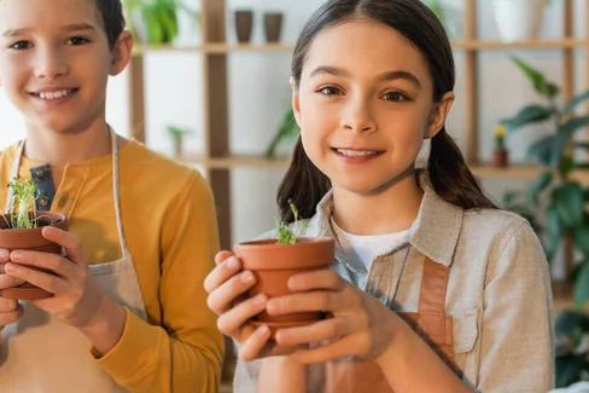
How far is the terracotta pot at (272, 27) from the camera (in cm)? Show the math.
Endpoints: (273, 11), (273, 43)
Actual size ≈ 14.6 cm
Size in pixels = 43 - 11 = 32 px
Focal length ≈ 960 px
Distance = focal length × actual size / size in pixels = 960 × 14.6 / 32 = 438.0 cm
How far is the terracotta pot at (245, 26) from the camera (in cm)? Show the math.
Endpoints: (243, 9), (243, 43)
Actual size ≈ 15.7 cm
Size in pixels = 43 - 9 = 34 px
Distance = focal length × actual size / size in pixels = 960 × 15.7 / 34 = 443.3 cm
